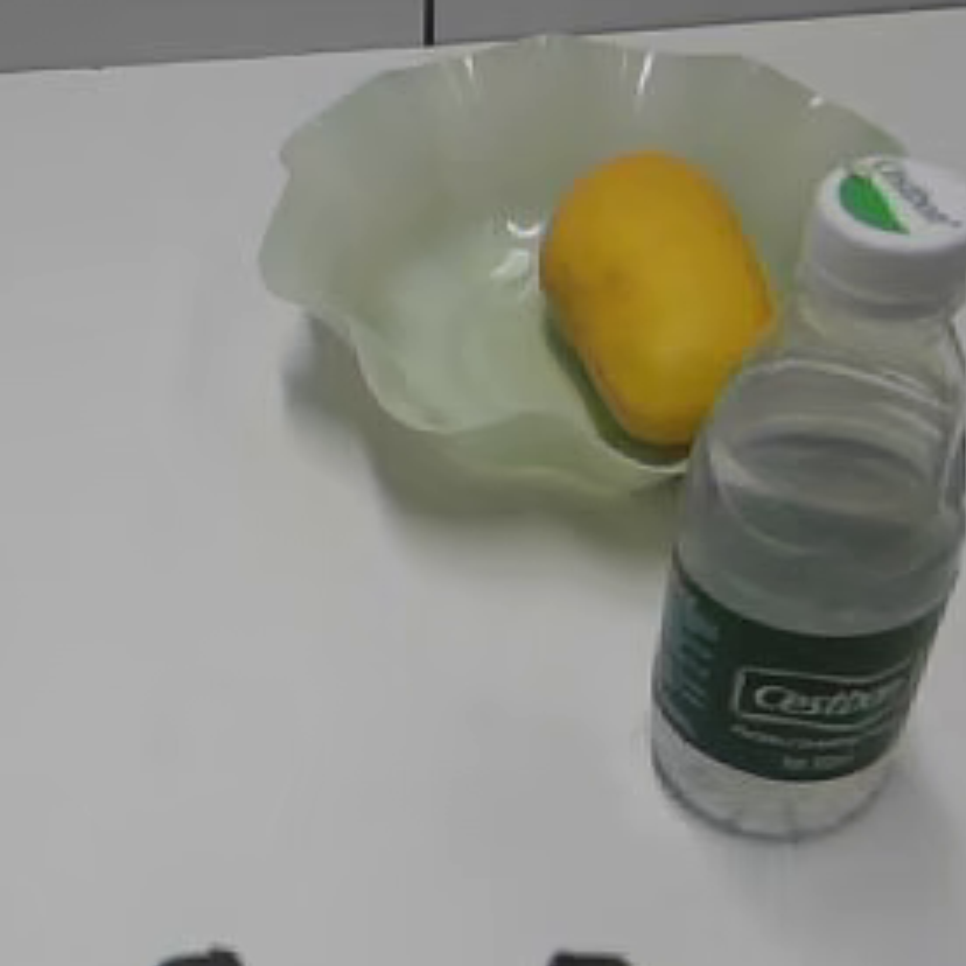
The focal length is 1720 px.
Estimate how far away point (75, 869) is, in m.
0.423
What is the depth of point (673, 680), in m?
0.411
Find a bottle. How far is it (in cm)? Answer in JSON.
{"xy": [820, 533], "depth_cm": 35.7}
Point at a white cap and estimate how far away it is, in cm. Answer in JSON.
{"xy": [890, 236], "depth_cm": 31.7}
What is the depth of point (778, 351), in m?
0.350
